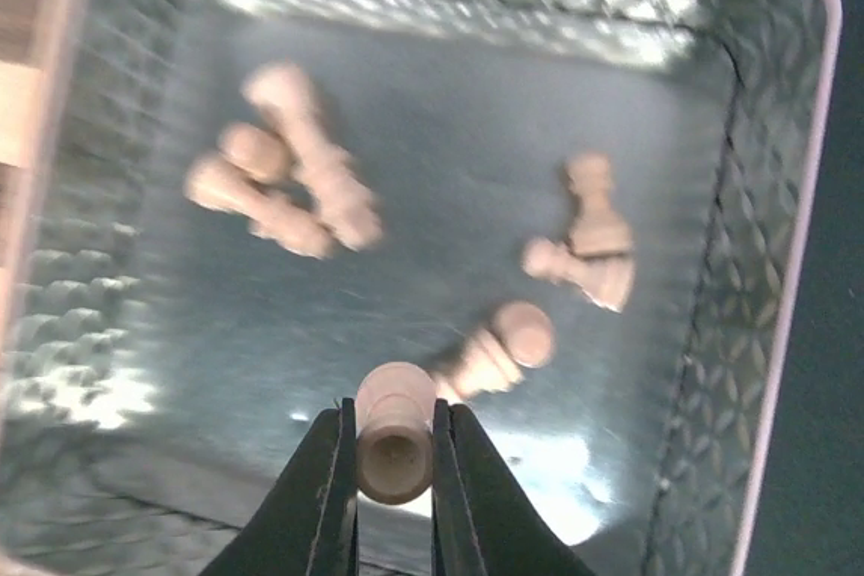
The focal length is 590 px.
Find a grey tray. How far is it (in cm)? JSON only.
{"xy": [483, 44], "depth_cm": 17.4}
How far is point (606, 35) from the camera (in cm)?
16.9
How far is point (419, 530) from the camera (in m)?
0.170
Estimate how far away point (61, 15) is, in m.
0.169
